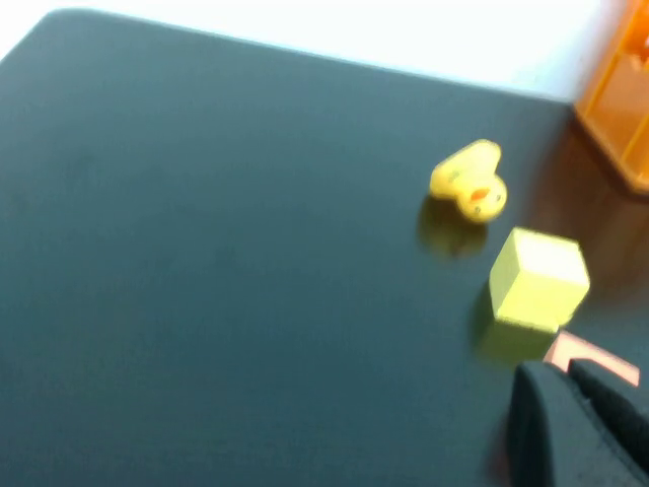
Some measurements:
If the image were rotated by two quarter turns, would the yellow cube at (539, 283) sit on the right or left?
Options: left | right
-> left
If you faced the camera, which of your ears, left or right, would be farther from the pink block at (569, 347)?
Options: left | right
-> right
